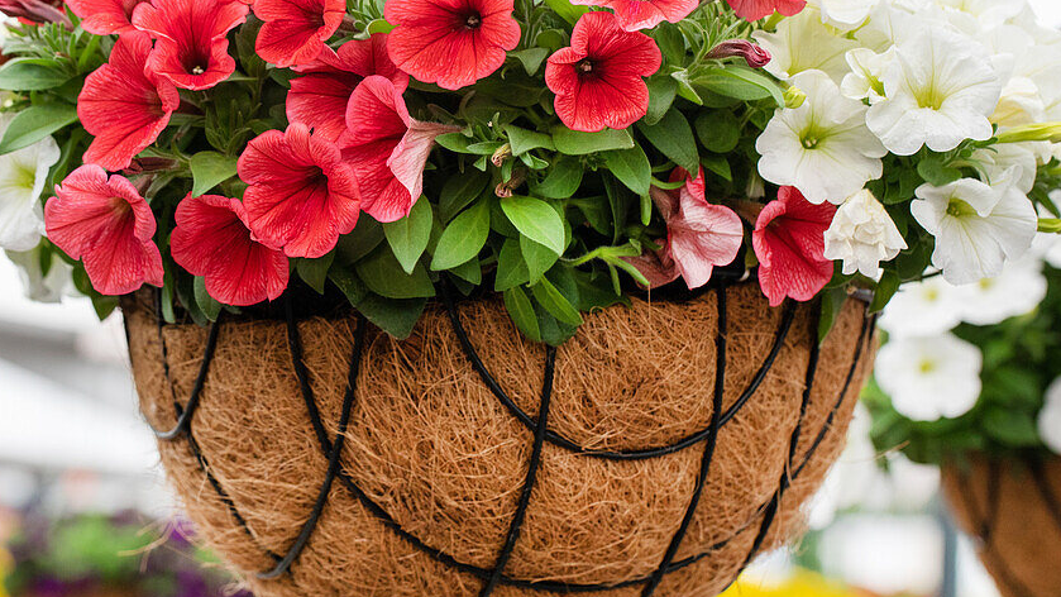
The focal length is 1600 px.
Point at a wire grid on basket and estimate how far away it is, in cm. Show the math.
Pixel: (538, 450)
Edges: (159, 439), (827, 434)
Size in the image = √((827 - 159)² + (439 - 434)²) = 668 px
Real size ≈ 32.9 cm
Distance = focal length × real size / size in the image = 1600 × 32.9 / 668 = 78.8 cm
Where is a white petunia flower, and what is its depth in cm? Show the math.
Pixel: (820, 143)
Edges: (791, 79), (846, 197)
Size in the image = √((846 - 791)² + (197 - 79)²) = 130 px
Real size ≈ 6.2 cm
Distance = focal length × real size / size in the image = 1600 × 6.2 / 130 = 76.3 cm
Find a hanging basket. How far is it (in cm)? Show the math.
Pixel: (497, 462)
Edges: (168, 472), (836, 450)
Size in the image = √((836 - 168)² + (472 - 450)²) = 668 px
Real size ≈ 32.9 cm
Distance = focal length × real size / size in the image = 1600 × 32.9 / 668 = 78.8 cm
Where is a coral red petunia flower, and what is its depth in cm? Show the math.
Pixel: (386, 148)
Edges: (376, 76), (396, 220)
Size in the image = √((396 - 376)² + (220 - 76)²) = 145 px
Real size ≈ 6.5 cm
Distance = focal length × real size / size in the image = 1600 × 6.5 / 145 = 71.7 cm
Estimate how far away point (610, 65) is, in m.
0.72
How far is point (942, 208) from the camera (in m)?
0.77
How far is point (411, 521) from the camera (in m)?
0.78
